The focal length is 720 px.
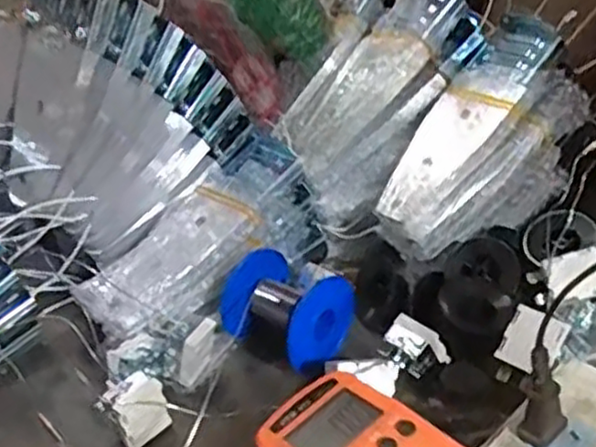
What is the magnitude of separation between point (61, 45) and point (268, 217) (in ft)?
0.600

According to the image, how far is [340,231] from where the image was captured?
57.1cm

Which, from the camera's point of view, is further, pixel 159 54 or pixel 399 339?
pixel 159 54

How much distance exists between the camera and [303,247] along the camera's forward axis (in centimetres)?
55.5

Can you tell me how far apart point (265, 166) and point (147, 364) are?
0.173 metres

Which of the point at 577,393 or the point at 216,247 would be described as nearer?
the point at 577,393

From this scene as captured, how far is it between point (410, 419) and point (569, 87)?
0.288m

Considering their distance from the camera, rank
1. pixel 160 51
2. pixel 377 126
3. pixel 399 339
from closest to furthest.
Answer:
1. pixel 399 339
2. pixel 160 51
3. pixel 377 126

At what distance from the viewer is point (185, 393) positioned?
0.473 m

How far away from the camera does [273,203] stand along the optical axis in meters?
0.530

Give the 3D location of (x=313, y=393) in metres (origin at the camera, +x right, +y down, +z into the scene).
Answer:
(0.008, 0.089, 0.375)

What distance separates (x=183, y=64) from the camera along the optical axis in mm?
512

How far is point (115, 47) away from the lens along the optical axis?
1.550 feet

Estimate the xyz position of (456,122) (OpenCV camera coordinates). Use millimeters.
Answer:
(115, -74, 522)

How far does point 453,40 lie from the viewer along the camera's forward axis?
0.543 metres

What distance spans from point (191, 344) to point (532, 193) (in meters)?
0.270

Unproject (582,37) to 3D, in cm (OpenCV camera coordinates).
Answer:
(21.2, -13.9, 53.7)

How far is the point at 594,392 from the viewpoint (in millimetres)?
396

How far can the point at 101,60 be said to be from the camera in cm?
47.0

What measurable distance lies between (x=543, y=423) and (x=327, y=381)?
0.112 m

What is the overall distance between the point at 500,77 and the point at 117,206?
0.295 meters

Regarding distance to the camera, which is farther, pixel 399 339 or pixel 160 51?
pixel 160 51

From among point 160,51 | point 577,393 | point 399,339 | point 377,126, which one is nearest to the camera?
point 577,393
